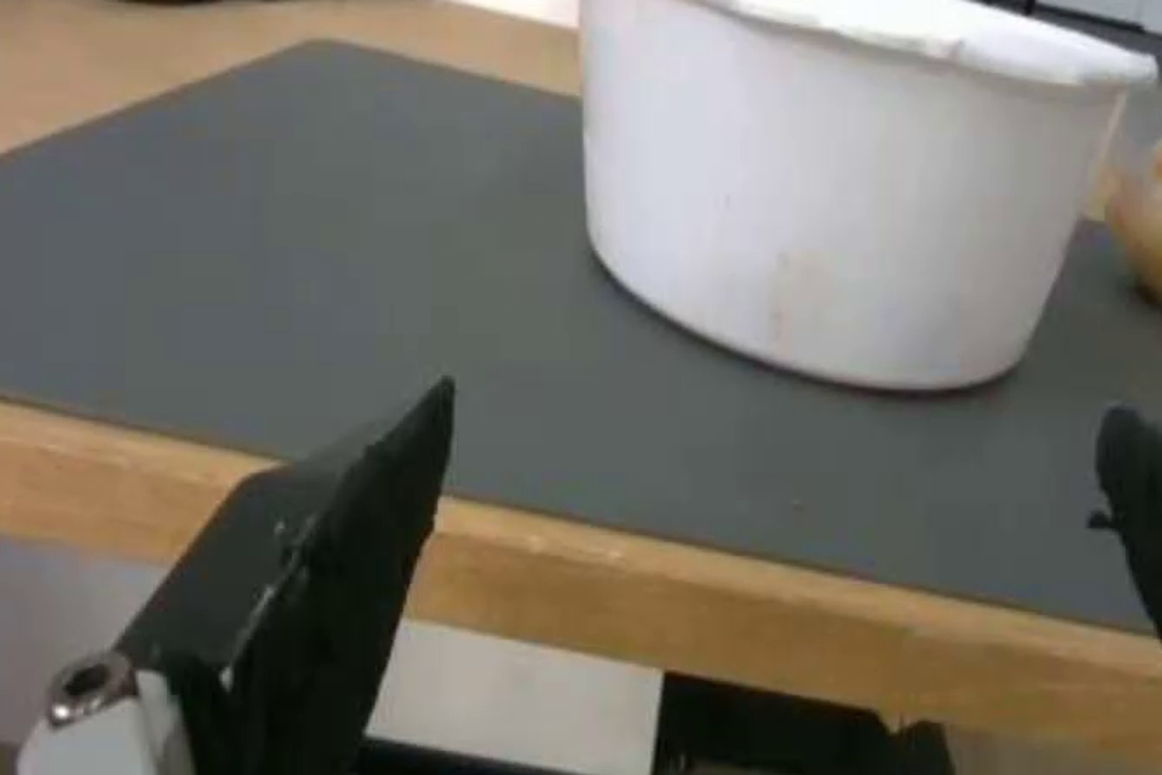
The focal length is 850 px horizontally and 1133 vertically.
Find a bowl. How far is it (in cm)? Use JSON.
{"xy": [838, 178], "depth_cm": 26.8}
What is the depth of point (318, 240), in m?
0.309
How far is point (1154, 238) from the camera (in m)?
0.430
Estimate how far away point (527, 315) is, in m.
0.295
